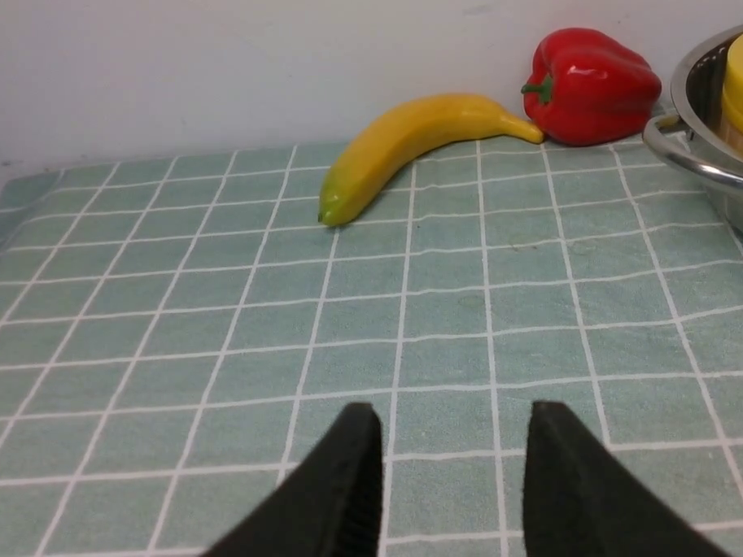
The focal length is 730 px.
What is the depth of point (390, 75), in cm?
59.1
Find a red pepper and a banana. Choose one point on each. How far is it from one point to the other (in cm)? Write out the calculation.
Red pepper: at (592, 88), depth ~ 51.7 cm
Banana: at (444, 119), depth ~ 56.4 cm
Difference in the image plane ~ 10.4 cm
Depth difference = 56.4 - 51.7 = 4.7 cm
Distance = sqrt(difference in the image plane**2 + depth difference**2) = sqrt(10.4**2 + 4.7**2) = 11.4 cm
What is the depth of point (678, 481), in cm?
29.7
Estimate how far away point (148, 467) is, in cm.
33.6
